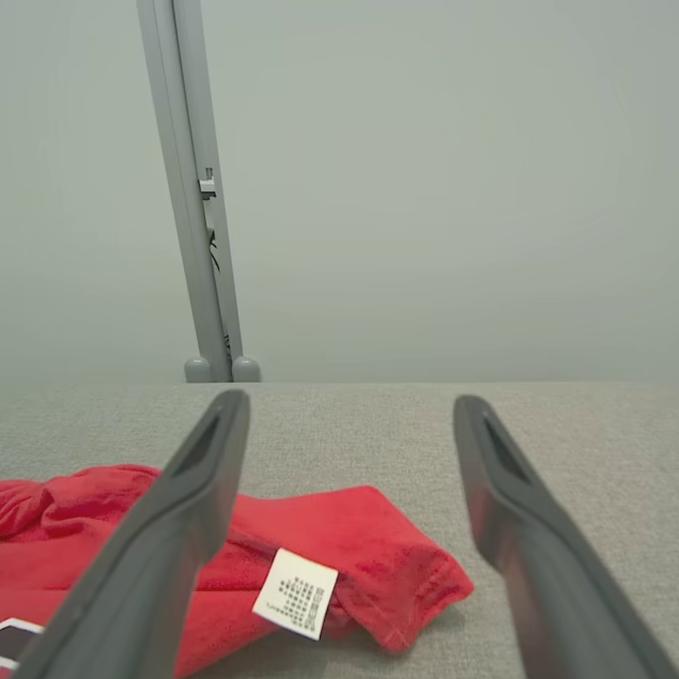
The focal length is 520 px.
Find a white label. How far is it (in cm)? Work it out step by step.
Pixel: (296, 591)
Edge pixels: (284, 627), (310, 561)
Span in pixels = sqrt((310 - 284)^2 + (627 - 561)^2) = 71 px
Real span: about 2.5 cm
Distance = focal length * real span / span in pixels = 520 * 2.5 / 71 = 18.3 cm
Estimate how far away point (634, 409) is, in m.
0.41
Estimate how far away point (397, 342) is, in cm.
73.1
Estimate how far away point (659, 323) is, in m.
0.69
